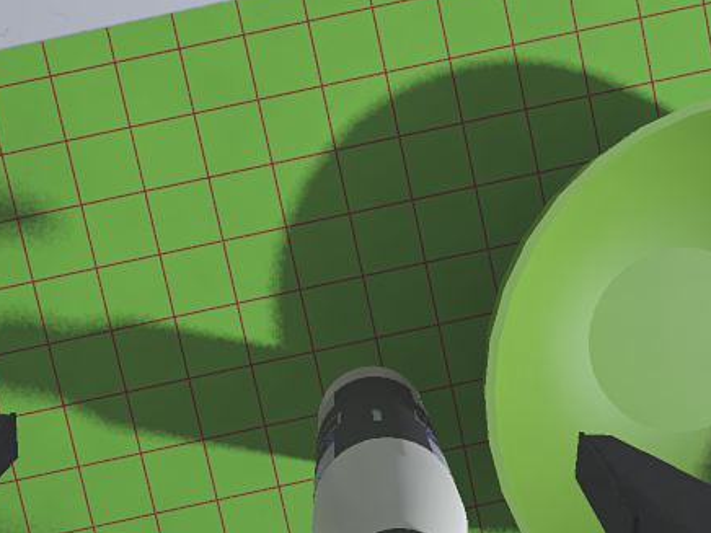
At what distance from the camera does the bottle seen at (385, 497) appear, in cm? about 18.8 centimetres
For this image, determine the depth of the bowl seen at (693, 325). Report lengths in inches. about 11.5 inches
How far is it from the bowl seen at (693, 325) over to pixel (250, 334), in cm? about 17.9 centimetres
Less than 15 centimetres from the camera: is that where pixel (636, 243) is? no
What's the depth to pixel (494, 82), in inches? about 11.1 inches
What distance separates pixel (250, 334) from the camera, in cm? about 29.2 centimetres
